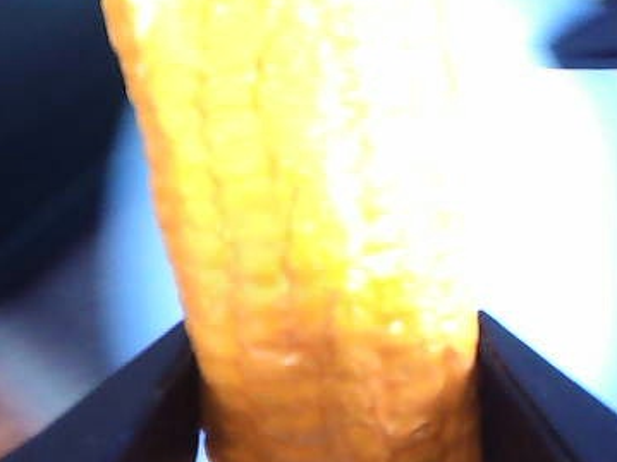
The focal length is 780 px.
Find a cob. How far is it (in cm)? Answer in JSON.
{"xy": [291, 164], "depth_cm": 8.5}
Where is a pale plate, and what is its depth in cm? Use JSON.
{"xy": [569, 215], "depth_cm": 31.9}
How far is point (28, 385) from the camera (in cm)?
25.5
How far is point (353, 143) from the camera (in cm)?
8.7
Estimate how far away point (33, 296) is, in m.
0.264
